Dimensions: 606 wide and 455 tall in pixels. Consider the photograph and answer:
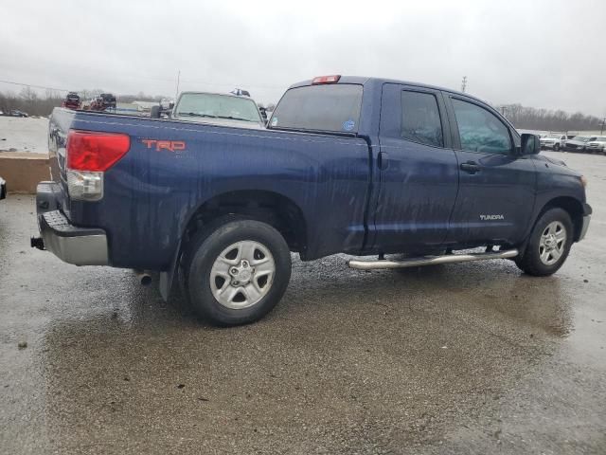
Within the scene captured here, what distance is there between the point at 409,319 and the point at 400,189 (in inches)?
42.9

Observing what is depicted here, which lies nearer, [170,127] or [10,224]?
[170,127]

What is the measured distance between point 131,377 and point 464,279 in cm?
386

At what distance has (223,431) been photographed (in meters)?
2.64

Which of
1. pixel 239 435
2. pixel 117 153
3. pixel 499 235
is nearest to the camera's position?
pixel 239 435

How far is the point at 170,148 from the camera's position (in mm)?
3402

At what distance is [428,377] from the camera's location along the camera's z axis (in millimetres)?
3361

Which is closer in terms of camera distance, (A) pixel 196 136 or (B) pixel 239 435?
(B) pixel 239 435

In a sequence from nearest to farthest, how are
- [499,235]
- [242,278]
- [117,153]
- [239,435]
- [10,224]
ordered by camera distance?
[239,435] → [117,153] → [242,278] → [499,235] → [10,224]

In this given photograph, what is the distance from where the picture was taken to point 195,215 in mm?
3781

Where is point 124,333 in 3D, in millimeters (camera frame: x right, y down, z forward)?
(-1265, 748, 3744)

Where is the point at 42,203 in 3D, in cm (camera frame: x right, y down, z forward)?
(-198, -18, 401)

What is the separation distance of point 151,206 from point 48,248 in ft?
2.67

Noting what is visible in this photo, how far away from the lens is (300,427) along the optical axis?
107 inches

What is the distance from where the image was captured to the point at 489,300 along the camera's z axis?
503 centimetres

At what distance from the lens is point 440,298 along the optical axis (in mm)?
5016

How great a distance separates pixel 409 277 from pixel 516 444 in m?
3.09

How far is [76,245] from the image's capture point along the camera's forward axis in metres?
3.29

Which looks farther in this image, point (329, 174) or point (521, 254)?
point (521, 254)

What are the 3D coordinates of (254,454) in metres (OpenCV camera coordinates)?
(-0.23, 1.07, 2.48)

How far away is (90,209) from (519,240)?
4.32m

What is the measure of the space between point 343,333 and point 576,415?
162 cm

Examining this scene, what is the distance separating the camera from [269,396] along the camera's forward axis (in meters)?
3.01
